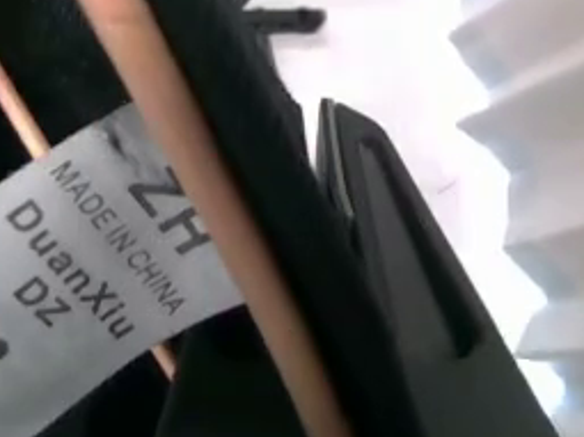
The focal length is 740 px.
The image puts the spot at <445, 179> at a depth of 1.42 m.
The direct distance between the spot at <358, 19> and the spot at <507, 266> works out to 0.55 m.
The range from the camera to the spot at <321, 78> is 1.34 m.
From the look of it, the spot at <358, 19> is 1.41 m from the camera.
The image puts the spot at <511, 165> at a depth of 1.42 m.
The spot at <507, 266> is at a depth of 1.43 m.
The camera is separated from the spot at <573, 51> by 1.27 m.
